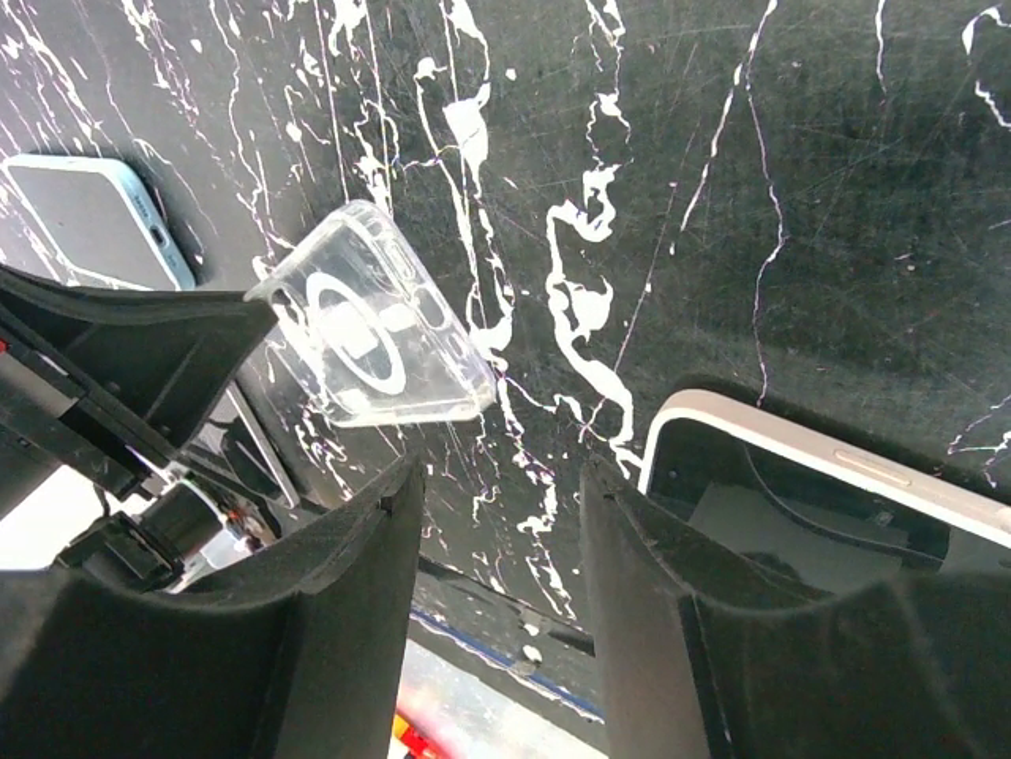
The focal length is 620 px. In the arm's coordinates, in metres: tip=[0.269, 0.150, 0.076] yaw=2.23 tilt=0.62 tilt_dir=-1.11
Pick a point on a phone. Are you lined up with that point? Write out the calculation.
Phone: pixel (92, 206)
Where the gripper would land if it went straight down: (621, 335)
Offset right in the picture: about -0.304 m
Offset up in the picture: about -0.039 m (as if seen from straight overhead; perspective puts the point's pixel above the landing spot)
Picture right, in the arm's axes = (cos(yaw), sin(yaw)) = (cos(2.23), sin(2.23)) = (-0.612, 0.790)
Picture up, in the arm's axes = (-sin(yaw), cos(yaw)) = (-0.790, -0.612)
Move = offset right * picture right + offset up * picture up = -0.304 * (-0.612, 0.790) + (-0.039) * (-0.790, -0.612) = (0.217, -0.216) m
Target = tip + move = (0.269, 0.150) + (0.217, -0.216) = (0.486, -0.066) m
Distance to move = sqrt(0.217^2 + (-0.216)^2) = 0.306 m
Lined up (within 0.02 m)? 0.306 >= 0.02, so no
